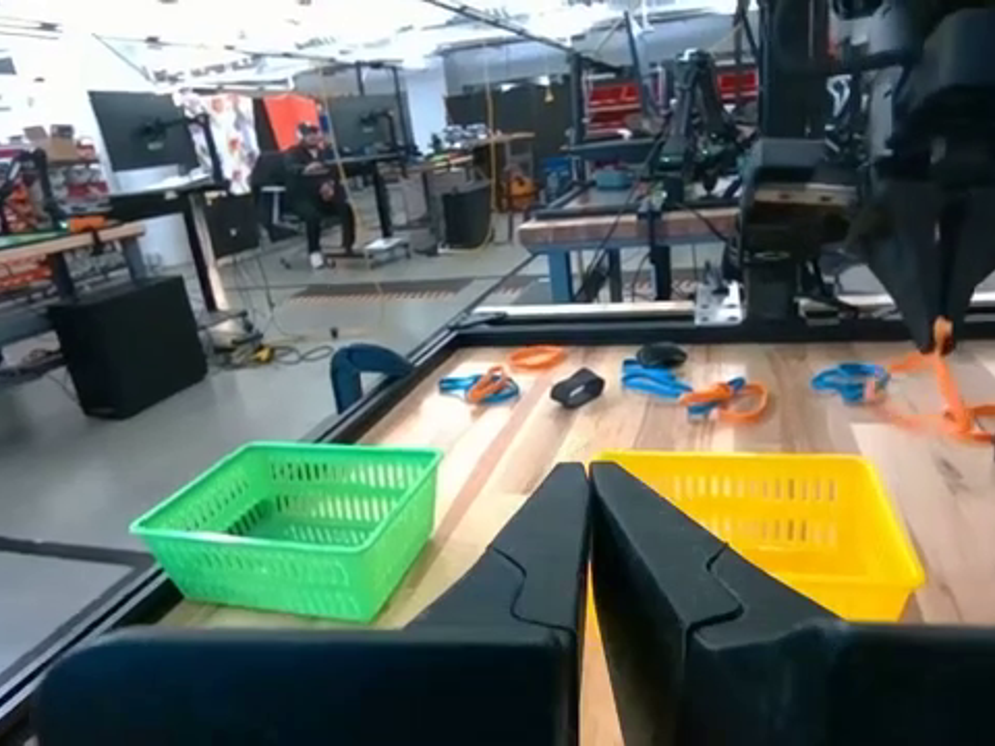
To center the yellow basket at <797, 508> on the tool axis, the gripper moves 13.8 centimetres right and 14.1 centimetres down.
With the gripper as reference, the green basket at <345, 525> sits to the left.
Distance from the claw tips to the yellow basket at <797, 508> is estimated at 30.5 centimetres.
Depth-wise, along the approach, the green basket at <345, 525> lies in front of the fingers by 29.6 centimetres.
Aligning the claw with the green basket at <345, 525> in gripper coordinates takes 13.7 centimetres left and 19.3 centimetres down.
